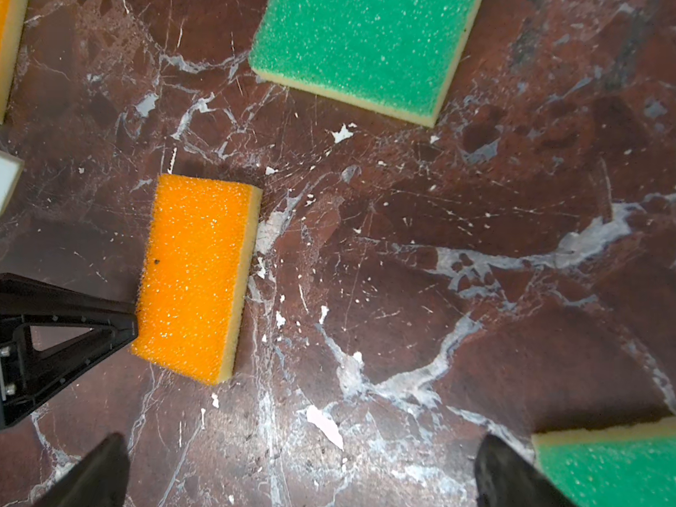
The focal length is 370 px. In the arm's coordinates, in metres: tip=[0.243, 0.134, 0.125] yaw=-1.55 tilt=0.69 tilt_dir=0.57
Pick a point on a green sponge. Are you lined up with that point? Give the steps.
Green sponge: at (659, 489)
Where the gripper would land if lowered vertically: (386, 361)
Error right in the image ≈ 0.107 m
Error up in the image ≈ -0.033 m
Image right, in the arm's axes = (cos(yaw), sin(yaw)) = (cos(-1.55), sin(-1.55)) = (0.021, -1.000)
Image up, in the arm's axes = (-sin(yaw), cos(yaw)) = (1.000, 0.021)
Move = error right × image right + error up × image up = 0.107 × (0.021, -1.000) + (-0.033) × (1.000, 0.021) = (-0.031, -0.108) m
New position = tip + move = (0.243, 0.134) + (-0.031, -0.108) = (0.212, 0.026) m
Length of the move = √((-0.031)² + (-0.108)²) = 0.112 m
Lined up (within 0.02 m)? 0.112 ≥ 0.02, so no
